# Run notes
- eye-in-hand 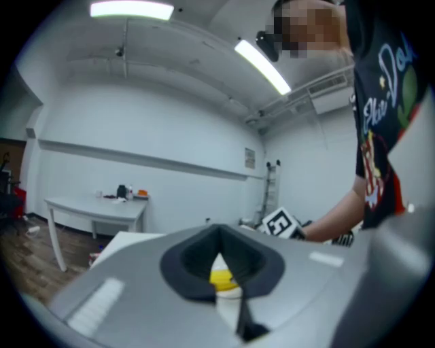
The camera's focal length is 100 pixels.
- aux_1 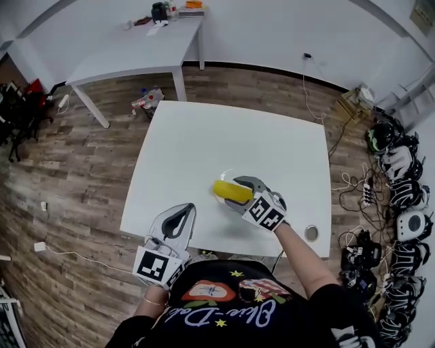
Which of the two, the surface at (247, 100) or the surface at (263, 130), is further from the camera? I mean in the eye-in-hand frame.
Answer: The surface at (263, 130)
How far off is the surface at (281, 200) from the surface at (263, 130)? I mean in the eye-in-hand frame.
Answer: Approx. 2.34 m
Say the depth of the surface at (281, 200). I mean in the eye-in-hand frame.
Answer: Approx. 2.48 m
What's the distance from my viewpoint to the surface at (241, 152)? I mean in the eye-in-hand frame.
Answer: Approx. 2.60 m
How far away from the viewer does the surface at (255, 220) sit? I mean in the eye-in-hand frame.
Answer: Approx. 2.73 m
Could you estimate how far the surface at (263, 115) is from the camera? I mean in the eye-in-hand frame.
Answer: Approx. 2.13 m
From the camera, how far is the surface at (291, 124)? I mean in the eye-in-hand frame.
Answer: Approx. 2.42 m
